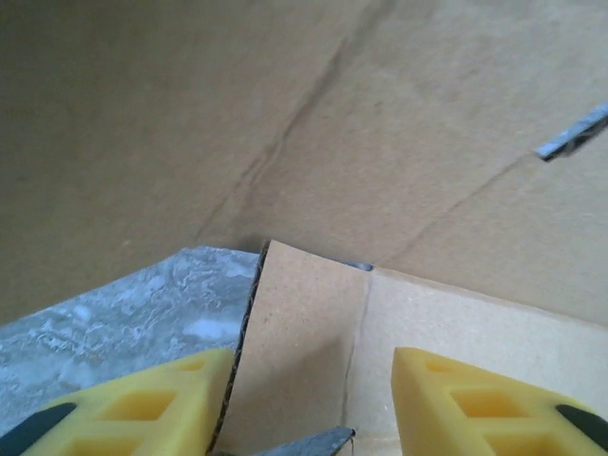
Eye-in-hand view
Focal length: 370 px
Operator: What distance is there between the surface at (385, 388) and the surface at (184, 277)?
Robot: distance from the surface at (385, 388) to the surface at (184, 277) is roughly 16.0 centimetres
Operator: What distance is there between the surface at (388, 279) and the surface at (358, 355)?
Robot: distance from the surface at (388, 279) to the surface at (358, 355) is roughly 2.2 centimetres
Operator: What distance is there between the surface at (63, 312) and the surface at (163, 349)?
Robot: distance from the surface at (63, 312) to the surface at (163, 349) is roughly 5.7 centimetres
